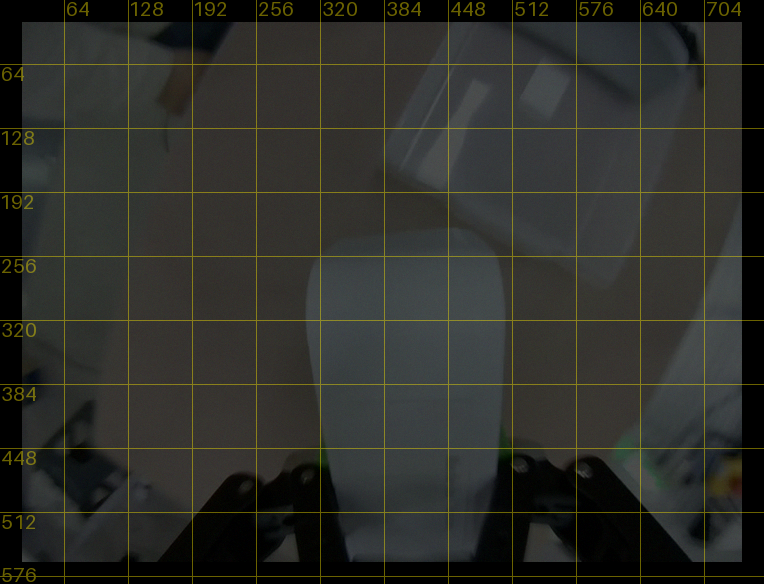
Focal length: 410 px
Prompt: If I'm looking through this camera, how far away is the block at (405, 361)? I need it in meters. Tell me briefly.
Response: Approximately 0.094 meters.

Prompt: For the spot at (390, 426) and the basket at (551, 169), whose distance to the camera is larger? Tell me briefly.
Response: I think the basket at (551, 169).

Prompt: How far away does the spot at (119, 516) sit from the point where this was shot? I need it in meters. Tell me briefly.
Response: Roughly 1.413 meters.

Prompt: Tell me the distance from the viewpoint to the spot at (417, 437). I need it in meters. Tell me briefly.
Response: The spot at (417, 437) sits about 0.098 meters away.

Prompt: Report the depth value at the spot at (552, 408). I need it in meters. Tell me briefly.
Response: The spot at (552, 408) sits about 0.402 meters away.

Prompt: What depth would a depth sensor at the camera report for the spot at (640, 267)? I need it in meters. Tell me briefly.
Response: The camera is 0.370 meters from the spot at (640, 267).

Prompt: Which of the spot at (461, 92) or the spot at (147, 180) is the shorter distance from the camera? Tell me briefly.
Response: Going with the spot at (461, 92).

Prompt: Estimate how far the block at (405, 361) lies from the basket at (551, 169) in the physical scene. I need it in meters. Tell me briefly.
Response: I'd say 0.333 meters.

